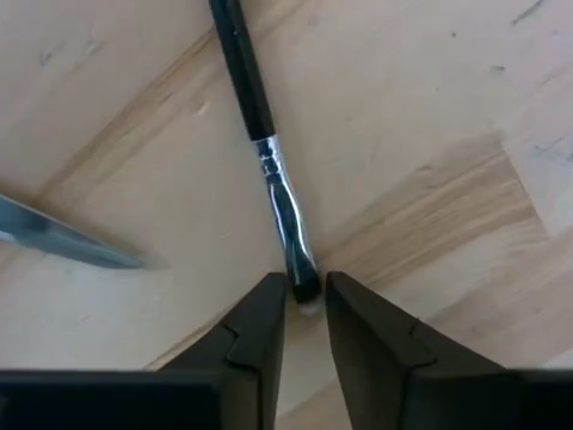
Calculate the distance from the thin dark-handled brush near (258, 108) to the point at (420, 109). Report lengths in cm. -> Around 4.0 cm.
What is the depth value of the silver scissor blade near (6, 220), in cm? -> Roughly 8.7 cm.
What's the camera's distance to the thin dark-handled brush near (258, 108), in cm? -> That's 8.5 cm.
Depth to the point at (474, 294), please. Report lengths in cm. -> Around 11.7 cm.
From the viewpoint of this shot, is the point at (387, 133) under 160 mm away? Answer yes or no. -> Yes.
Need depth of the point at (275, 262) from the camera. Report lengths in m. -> Depth: 0.105 m.
